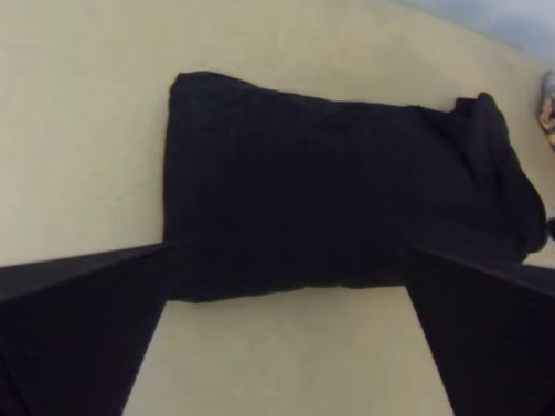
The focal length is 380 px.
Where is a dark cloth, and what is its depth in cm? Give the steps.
Location: (375, 176)
Endpoints: (355, 103), (355, 286)
Size in pixels = 286 - 103 = 183 px
True size ≈ 13.5 cm
Depth = focal length × true size / size in pixels = 380 × 13.5 / 183 = 28.0 cm
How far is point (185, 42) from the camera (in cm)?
29.2
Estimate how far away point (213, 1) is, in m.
0.32
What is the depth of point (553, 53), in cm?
65.5
